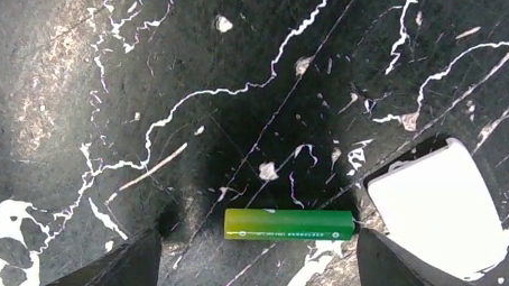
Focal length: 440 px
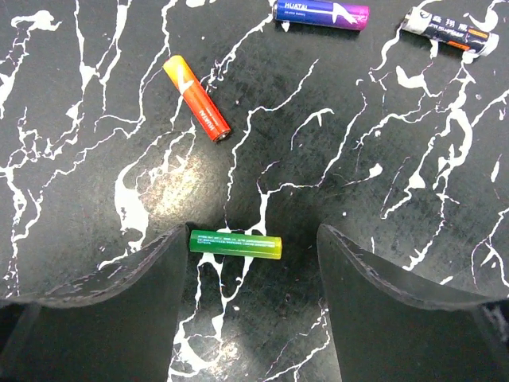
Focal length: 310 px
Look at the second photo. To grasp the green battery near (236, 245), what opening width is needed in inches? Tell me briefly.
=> About 0.4 in.
